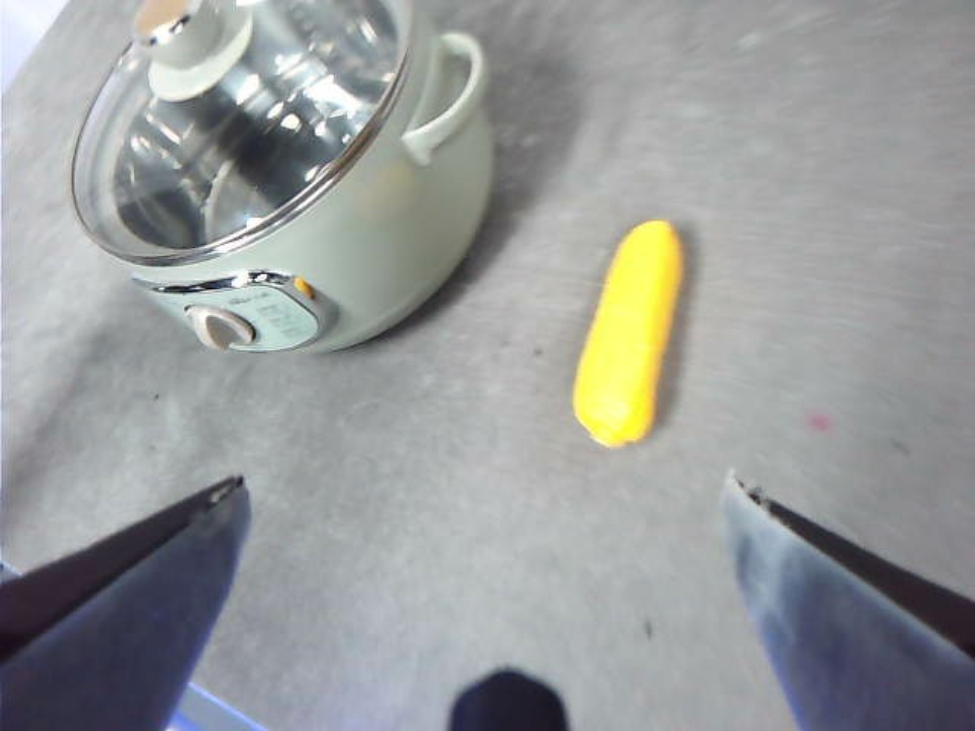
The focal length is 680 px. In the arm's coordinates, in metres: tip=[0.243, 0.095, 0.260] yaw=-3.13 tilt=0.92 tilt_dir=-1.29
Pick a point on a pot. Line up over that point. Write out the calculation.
Pot: at (282, 171)
Spot straight below the gripper: (667, 662)
Error right in the image ≈ -0.235 m
Error up in the image ≈ 0.332 m
Image right, in the arm's axes = (cos(yaw), sin(yaw)) = (cos(-3.13), sin(-3.13)) = (-1.000, -0.012)
Image up, in the arm's axes = (-sin(yaw), cos(yaw)) = (0.012, -1.000)
Move = error right · image right + error up · image up = -0.235 · (-1.000, -0.012) + 0.332 · (0.012, -1.000) = (0.239, -0.329) m
Target = tip + move = (0.243, 0.095) + (0.239, -0.329) = (0.482, -0.234) m
Distance to move = √(0.239² + (-0.329)²) = 0.407 m
Lined up before the move (within 0.02 m)? 0.407 ≥ 0.02, so no
